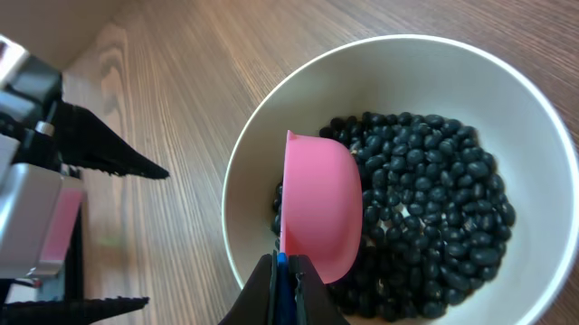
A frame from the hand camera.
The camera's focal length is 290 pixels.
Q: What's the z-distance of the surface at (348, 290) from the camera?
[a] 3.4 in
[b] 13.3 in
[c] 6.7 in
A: c
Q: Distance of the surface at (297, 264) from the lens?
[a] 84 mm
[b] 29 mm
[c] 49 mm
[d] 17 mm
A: a
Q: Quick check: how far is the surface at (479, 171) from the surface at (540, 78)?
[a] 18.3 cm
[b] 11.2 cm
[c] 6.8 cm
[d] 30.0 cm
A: b
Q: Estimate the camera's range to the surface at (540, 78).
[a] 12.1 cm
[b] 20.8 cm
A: b
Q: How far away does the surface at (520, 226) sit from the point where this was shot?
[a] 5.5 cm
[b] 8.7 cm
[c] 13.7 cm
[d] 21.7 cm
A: c
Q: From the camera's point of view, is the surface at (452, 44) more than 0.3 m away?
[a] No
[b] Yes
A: a
